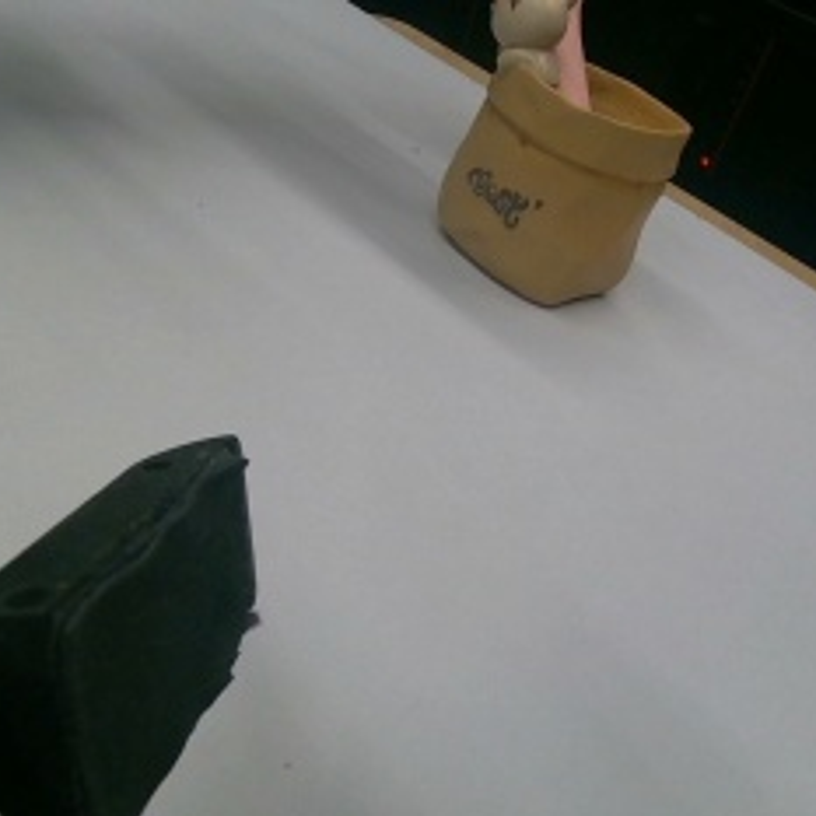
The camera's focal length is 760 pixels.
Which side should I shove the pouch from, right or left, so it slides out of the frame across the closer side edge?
left
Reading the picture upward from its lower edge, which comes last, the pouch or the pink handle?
the pink handle
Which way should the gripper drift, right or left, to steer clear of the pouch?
left
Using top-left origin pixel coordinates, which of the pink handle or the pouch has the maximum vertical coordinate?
the pouch
